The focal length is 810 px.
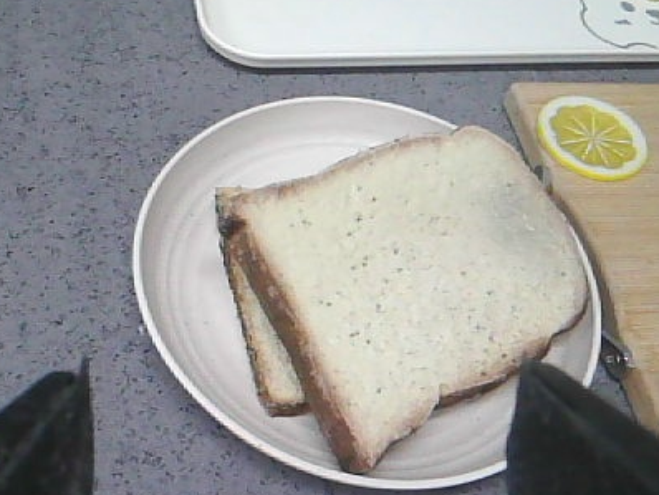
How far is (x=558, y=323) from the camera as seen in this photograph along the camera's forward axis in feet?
1.14

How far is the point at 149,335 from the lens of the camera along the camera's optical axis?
332 millimetres

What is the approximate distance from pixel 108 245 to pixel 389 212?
125 millimetres

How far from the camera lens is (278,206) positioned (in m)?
0.31

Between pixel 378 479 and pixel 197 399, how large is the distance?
0.233ft

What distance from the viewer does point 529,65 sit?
0.49 m

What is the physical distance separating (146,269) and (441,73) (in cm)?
23.1

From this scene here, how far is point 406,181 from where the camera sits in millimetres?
344

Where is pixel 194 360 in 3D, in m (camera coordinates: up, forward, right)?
(-0.044, 0.319, -0.053)

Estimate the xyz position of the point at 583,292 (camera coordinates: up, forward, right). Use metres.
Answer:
(-0.019, 0.360, 0.110)

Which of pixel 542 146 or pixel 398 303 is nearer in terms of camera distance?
pixel 398 303

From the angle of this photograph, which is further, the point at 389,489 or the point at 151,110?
the point at 151,110

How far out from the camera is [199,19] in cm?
44.2

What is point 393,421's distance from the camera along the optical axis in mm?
296

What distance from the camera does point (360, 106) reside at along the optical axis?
402 mm

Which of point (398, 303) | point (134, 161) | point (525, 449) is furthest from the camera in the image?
point (134, 161)

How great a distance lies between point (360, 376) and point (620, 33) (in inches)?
13.69

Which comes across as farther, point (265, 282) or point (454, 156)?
point (454, 156)

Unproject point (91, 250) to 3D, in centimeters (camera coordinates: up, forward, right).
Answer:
(-0.1, 35.1, -10.4)

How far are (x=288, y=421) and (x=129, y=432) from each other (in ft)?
0.20

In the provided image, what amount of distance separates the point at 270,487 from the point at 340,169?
0.13 metres

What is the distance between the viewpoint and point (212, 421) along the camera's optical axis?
1.034ft

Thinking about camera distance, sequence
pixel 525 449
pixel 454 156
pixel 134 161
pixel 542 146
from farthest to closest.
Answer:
pixel 542 146 → pixel 134 161 → pixel 454 156 → pixel 525 449
